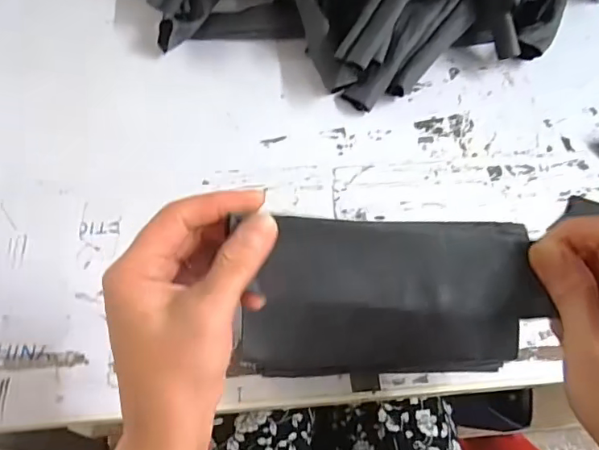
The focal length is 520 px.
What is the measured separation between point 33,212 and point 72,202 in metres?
0.034

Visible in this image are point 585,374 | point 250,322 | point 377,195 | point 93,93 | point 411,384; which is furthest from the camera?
point 93,93

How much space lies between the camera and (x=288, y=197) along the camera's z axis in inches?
18.54

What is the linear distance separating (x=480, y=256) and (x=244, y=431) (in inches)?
13.55

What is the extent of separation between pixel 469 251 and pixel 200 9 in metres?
0.420

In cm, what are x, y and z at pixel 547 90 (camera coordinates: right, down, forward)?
(25.8, -14.0, 53.8)

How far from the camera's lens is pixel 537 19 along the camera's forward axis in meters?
0.544

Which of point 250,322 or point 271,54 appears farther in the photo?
point 271,54

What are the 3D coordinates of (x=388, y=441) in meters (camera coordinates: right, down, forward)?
(0.089, 0.216, 0.514)

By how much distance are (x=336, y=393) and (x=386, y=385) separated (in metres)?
0.039

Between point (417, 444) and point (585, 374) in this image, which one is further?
point (417, 444)

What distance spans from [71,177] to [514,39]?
17.92 inches

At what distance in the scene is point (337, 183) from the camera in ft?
1.574

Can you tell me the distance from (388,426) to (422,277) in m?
0.296

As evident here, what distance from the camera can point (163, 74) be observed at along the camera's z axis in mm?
547

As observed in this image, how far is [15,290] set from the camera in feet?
1.388

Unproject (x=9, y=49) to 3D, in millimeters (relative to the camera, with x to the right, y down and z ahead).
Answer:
(-309, -186, 548)

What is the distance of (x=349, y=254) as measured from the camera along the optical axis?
10.84 inches

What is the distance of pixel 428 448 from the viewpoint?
510 millimetres

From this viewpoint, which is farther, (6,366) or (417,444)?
(417,444)

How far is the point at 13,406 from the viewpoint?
1.262 feet

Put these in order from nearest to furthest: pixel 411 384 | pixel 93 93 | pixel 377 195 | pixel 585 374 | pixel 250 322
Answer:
1. pixel 585 374
2. pixel 250 322
3. pixel 411 384
4. pixel 377 195
5. pixel 93 93

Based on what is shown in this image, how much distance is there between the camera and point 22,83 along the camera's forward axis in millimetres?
529
